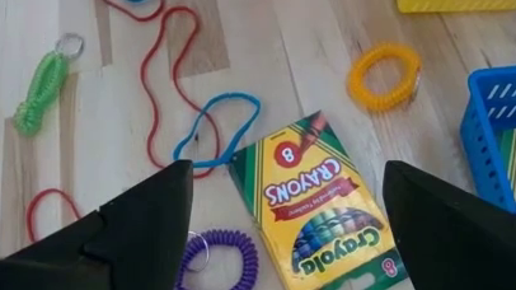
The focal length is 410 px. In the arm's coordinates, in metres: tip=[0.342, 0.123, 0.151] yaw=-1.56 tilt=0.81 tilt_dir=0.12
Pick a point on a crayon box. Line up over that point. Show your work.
Crayon box: pixel (315, 211)
Where the gripper would land: (294, 246)
Gap right in the image: about 0.013 m
Gap up in the image: about 0.020 m
Image right, in the arm's axes = (cos(yaw), sin(yaw)) = (cos(-1.56), sin(-1.56)) = (0.011, -1.000)
Image up, in the arm's axes = (-sin(yaw), cos(yaw)) = (1.000, 0.011)
Move = gap right * image right + gap up * image up = 0.013 * (0.011, -1.000) + 0.020 * (1.000, 0.011) = (0.020, -0.013) m
Goal = tip + move = (0.342, 0.123) + (0.020, -0.013) = (0.362, 0.110) m
Distance to move = sqrt(0.020^2 + (-0.013)^2) = 0.024 m
Lined up before moving (within 0.02 m)? 0.024 >= 0.02, so no
